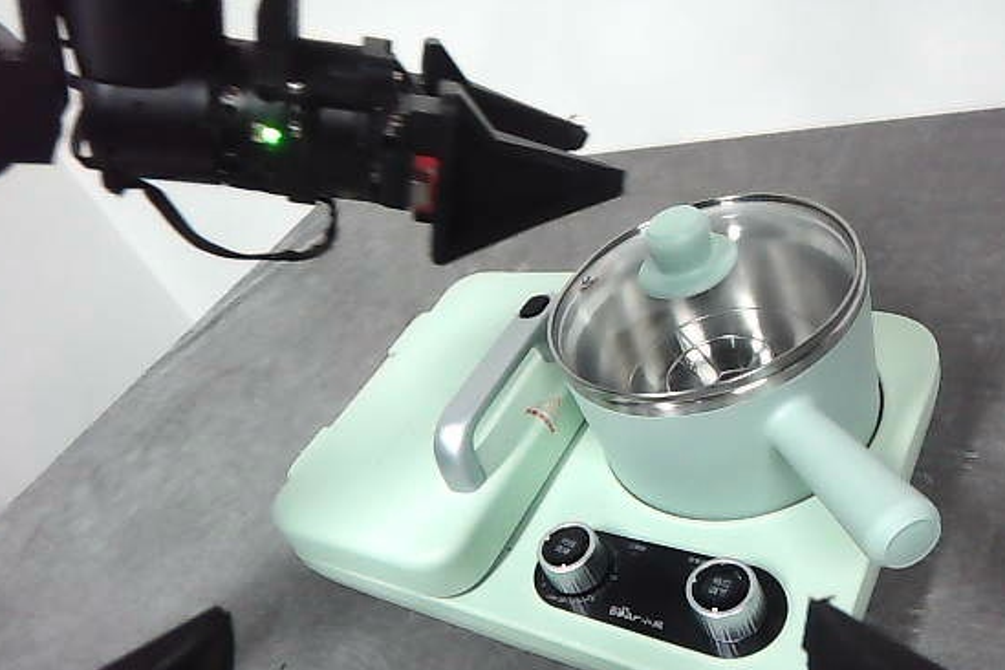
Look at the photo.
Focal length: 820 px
I'm curious how wide the mint-green knob at x=689, y=260 is.
Options: 4.0 centimeters | 7.3 centimeters | 2.1 centimeters
Answer: 4.0 centimeters
How wide is the lid at x=716, y=299 where the fingers would close on it?
Options: 13.8 centimeters | 9.6 centimeters
Answer: 9.6 centimeters
From this vantage point, how far off is the lid at x=716, y=299?
Options: 13.4 centimeters | 7.7 centimeters | 23.6 centimeters | 41.5 centimeters
Answer: 41.5 centimeters
